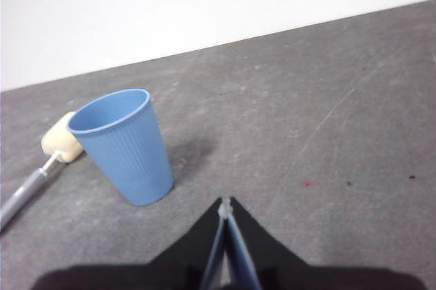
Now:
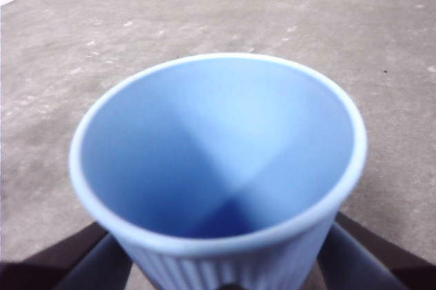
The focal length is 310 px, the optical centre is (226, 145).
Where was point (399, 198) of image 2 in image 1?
[215, 141]
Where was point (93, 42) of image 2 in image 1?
[47, 118]
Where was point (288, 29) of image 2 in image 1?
[173, 84]
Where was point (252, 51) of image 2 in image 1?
[152, 100]
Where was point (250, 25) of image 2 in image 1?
[152, 86]
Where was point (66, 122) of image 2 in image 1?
[43, 160]
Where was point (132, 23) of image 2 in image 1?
[73, 101]
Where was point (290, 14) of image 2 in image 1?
[175, 75]
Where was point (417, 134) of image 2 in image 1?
[228, 117]
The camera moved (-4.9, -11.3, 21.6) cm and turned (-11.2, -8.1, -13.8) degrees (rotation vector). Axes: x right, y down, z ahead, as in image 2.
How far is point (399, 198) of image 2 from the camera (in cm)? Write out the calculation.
Same point in image 1: (215, 141)
Lens distortion: small
Corrected for the turn = (215, 141) rotated by (11.2, 8.1, 13.8) degrees = (268, 83)
Parallax in x = 268 - 399 = -131 px
Pixels from centre = 268 - 226 = 42 px
Depth = (focal length * move right - pixels from centre * move ahead) / parallax = (310 * (-4.9) - 42 * 21.6) / (-131) = (-1519 - 907.2) / (-131) = -2426.2 / (-131) = 18.5 cm
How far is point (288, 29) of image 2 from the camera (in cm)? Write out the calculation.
Same point in image 1: (173, 84)
Lens distortion: small
Corrected for the turn = (173, 84) rotated by (11.2, 8.1, 13.8) degrees = (240, 13)
Parallax in x = 240 - 288 = -48 px
Pixels from centre = 240 - 226 = 14 px
Depth = (focal length * move right - pixels from centre * move ahead) / parallax = (310 * (-4.9) - 14 * 21.6) / (-48) = (-1519 - 302.4) / (-48) = -1821.4 / (-48) = 37.9 cm
